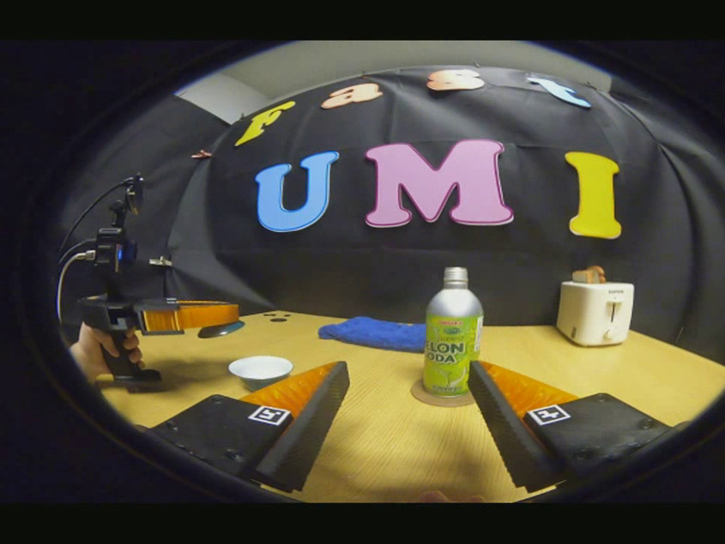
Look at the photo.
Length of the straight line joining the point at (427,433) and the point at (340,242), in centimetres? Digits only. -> 56.5
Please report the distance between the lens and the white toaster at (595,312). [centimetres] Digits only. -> 28.0
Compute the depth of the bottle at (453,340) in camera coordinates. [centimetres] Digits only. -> 22.4
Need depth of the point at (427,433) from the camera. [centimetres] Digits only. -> 17.6
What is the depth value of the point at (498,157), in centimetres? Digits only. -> 46.3
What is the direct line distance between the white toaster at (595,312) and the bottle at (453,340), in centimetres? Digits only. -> 33.6
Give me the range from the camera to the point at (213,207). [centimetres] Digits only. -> 79.8
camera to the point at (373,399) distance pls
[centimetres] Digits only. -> 25.8
